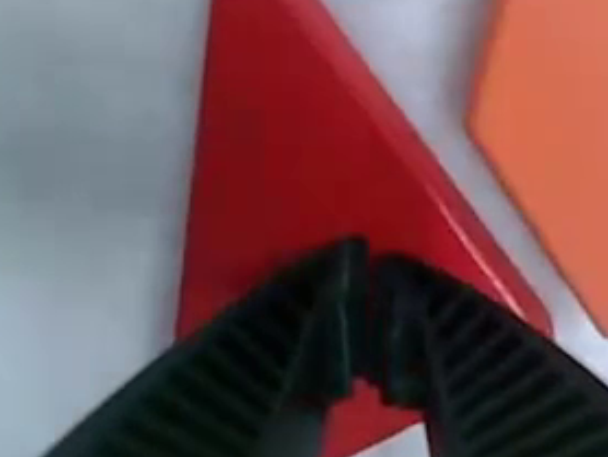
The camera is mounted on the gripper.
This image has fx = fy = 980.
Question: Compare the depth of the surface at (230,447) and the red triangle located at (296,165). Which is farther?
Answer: The red triangle located at (296,165).

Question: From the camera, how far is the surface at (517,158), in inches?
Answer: 4.3 inches.

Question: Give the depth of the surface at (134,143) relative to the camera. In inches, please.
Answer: 4.9 inches.

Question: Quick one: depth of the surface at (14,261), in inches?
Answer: 5.4 inches.

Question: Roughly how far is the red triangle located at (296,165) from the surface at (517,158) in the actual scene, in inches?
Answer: 1.1 inches.

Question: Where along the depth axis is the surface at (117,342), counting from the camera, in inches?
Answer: 5.6 inches.

